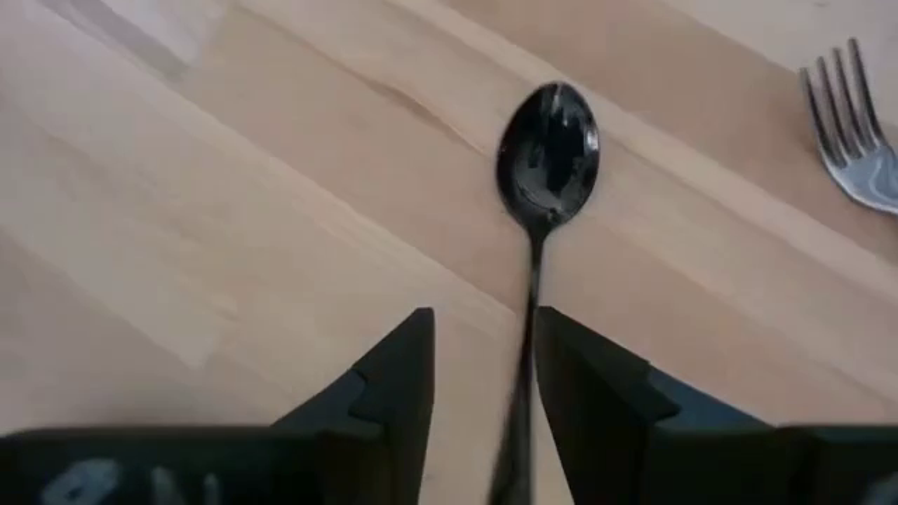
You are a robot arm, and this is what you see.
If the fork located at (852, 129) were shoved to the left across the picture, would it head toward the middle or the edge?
The middle.
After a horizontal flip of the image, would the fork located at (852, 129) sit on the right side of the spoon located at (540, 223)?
No.
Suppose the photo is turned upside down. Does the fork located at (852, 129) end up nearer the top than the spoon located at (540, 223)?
No.
